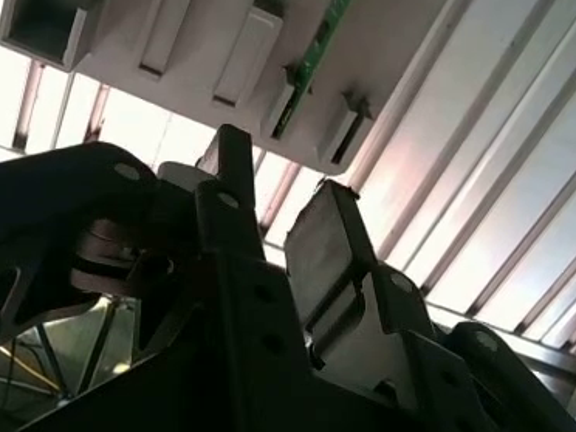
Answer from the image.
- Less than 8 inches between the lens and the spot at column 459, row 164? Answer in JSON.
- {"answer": false}
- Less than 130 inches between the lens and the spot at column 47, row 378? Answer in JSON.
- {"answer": true}
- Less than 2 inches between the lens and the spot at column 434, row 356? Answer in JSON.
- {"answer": false}
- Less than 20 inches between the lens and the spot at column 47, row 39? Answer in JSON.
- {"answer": true}
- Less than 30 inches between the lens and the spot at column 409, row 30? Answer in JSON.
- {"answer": true}
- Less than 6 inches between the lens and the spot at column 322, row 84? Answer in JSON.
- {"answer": false}
